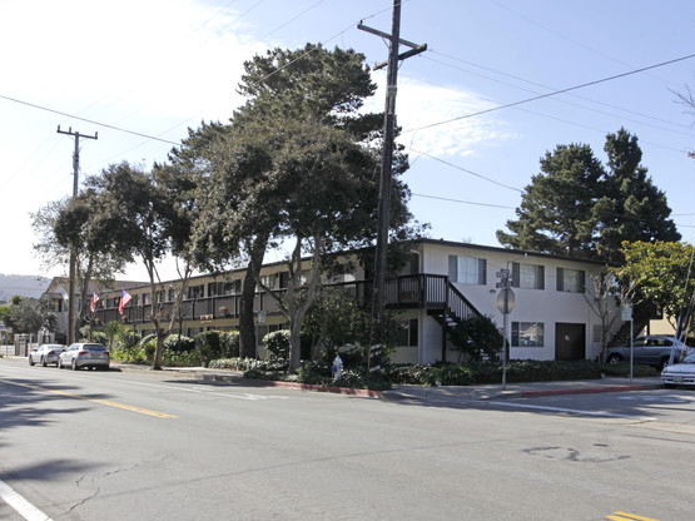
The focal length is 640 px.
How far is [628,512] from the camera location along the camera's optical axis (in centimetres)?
604

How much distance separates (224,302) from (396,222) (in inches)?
691

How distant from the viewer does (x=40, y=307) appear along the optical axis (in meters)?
70.4

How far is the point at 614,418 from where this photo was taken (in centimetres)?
1397

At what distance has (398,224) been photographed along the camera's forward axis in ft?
76.3

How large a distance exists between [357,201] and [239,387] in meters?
7.51

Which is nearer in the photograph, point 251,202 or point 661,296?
point 251,202

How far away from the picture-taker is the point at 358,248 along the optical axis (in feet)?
80.6

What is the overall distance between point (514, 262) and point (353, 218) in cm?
1154

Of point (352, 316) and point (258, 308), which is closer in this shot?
point (352, 316)

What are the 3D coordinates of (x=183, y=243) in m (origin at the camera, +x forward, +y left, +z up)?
(29.08, 7.42, 0.77)

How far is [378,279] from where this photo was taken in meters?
20.3

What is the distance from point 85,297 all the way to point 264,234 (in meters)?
26.5

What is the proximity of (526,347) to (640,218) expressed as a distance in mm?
20087

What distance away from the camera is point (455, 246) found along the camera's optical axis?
2699 cm

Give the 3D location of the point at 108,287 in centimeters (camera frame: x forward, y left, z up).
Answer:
(4603, 1711, -193)

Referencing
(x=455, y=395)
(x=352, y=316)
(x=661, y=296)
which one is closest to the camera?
(x=455, y=395)

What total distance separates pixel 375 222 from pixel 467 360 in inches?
300

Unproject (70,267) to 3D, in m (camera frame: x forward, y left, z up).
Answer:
(38.12, 16.38, -0.41)

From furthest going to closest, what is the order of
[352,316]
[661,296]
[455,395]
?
[661,296]
[352,316]
[455,395]

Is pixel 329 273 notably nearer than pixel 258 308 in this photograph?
Yes

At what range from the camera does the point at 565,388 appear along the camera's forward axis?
67.3 ft

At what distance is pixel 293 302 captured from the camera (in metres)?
23.4
